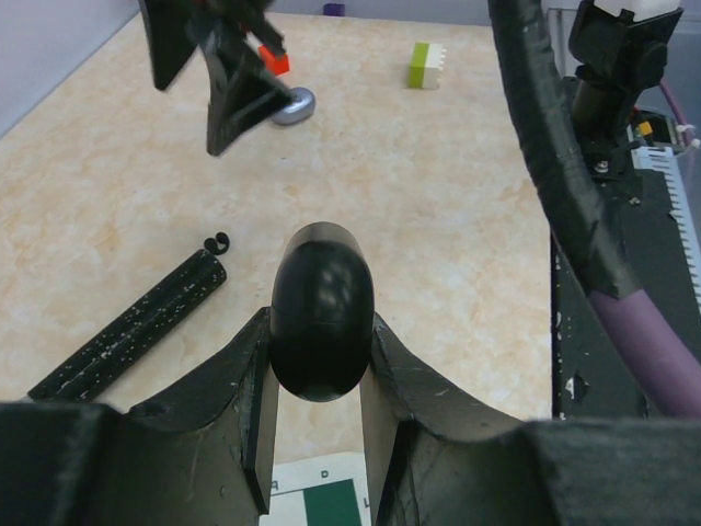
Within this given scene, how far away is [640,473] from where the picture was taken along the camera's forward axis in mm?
33

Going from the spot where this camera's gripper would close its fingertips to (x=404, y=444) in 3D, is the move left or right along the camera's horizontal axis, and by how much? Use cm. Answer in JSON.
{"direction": "right", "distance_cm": 1.7}

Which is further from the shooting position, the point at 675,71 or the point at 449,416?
the point at 675,71

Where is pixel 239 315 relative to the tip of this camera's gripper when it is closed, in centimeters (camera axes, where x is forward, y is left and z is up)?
(28.5, 9.3, -2.9)

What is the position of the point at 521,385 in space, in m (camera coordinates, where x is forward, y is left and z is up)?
(0.392, -0.138, -0.099)

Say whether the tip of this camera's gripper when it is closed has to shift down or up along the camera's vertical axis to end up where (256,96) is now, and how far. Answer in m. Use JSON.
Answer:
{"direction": "up", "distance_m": 0.136}

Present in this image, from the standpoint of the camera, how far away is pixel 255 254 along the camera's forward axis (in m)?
0.478

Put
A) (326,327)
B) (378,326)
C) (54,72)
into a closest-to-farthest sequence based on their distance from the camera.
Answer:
1. (326,327)
2. (378,326)
3. (54,72)

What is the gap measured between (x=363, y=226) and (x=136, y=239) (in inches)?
9.56

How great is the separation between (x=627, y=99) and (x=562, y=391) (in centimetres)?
33.2

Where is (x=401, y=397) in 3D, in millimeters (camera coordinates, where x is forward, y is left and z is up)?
(82, -9, -23)

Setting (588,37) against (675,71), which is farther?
(675,71)

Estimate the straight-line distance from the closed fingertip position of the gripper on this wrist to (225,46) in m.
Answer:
0.199

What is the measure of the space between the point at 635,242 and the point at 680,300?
69 millimetres

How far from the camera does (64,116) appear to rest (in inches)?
25.14

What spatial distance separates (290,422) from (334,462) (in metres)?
0.047

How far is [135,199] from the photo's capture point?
0.531 metres

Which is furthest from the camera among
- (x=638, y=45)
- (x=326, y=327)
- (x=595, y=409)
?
(x=638, y=45)

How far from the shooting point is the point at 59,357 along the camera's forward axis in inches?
16.00

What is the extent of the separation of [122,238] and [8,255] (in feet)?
0.406

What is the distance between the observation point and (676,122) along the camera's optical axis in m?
0.591

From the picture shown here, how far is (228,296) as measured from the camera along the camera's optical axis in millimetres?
447

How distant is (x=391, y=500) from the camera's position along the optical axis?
7.2 cm

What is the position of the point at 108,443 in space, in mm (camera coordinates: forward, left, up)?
(36, 19, -14)

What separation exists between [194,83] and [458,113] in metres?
0.381

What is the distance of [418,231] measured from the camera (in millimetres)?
496

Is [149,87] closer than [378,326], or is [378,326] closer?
[378,326]
